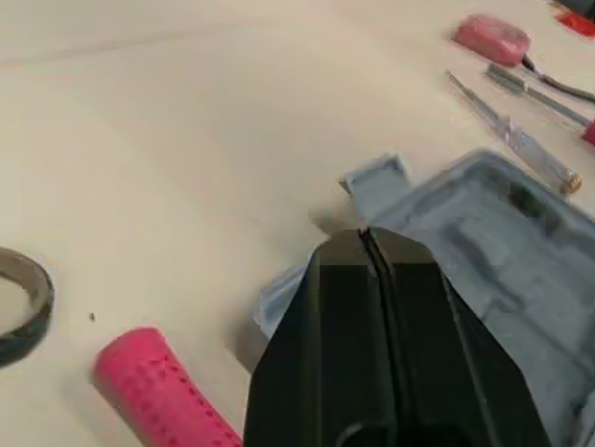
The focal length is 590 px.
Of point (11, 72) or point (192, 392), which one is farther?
point (11, 72)

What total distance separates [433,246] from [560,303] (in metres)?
0.064

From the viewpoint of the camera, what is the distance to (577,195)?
0.353 m

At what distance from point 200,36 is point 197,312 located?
0.212 meters

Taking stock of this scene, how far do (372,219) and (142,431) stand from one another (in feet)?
0.430

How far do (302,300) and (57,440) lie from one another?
0.127 m

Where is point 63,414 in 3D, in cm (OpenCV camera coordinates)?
(-6.8, 5.6, 17.5)

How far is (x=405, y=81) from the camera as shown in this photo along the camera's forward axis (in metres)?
0.398

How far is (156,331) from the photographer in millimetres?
196

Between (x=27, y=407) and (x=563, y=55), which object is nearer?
(x=27, y=407)

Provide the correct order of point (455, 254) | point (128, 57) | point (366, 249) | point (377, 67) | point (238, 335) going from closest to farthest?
1. point (366, 249)
2. point (238, 335)
3. point (455, 254)
4. point (128, 57)
5. point (377, 67)

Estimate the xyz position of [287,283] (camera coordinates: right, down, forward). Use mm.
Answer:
(-2, 22, 216)

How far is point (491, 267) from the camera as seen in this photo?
0.267 m

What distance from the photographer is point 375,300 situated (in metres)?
0.071

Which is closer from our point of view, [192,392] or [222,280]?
[192,392]

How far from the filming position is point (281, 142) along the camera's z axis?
0.991 ft

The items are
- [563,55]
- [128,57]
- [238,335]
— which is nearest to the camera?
[238,335]

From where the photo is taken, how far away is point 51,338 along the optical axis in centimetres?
19.0

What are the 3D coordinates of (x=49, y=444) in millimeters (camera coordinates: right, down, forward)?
(-69, 62, 168)

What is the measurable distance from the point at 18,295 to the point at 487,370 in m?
0.175

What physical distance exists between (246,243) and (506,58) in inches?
13.04

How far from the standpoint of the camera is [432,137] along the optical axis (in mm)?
351

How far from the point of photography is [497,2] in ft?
1.928
